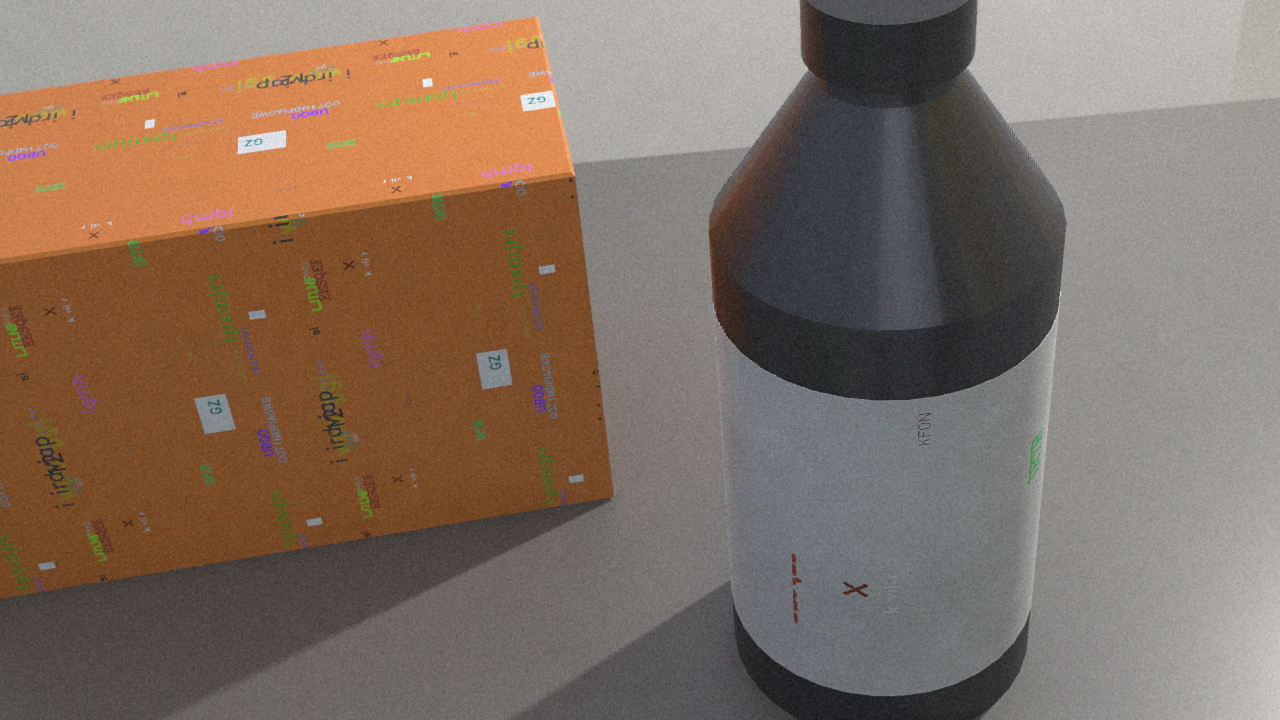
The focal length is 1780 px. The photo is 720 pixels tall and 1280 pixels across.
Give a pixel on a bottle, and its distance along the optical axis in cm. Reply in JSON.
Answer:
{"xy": [885, 373], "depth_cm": 31.2}

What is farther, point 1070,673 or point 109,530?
point 109,530

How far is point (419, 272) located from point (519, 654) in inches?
3.54

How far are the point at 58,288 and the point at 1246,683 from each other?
0.267 m

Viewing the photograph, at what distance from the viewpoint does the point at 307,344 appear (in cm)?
39.6

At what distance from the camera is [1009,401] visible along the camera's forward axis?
0.325 meters

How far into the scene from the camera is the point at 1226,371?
45.9 cm

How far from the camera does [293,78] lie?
16.47 inches

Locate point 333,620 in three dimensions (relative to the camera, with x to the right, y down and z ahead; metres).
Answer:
(-0.072, 0.061, 0.417)

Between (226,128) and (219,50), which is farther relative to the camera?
(219,50)

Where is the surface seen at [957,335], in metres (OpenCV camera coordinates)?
(0.055, -0.004, 0.308)

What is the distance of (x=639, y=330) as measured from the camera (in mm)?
491

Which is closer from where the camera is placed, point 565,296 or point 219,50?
point 565,296

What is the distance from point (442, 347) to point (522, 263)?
0.094ft

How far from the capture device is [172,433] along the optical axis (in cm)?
40.6

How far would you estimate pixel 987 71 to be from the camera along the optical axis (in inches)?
31.02

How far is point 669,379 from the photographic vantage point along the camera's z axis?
474mm

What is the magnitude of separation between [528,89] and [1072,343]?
0.165 metres
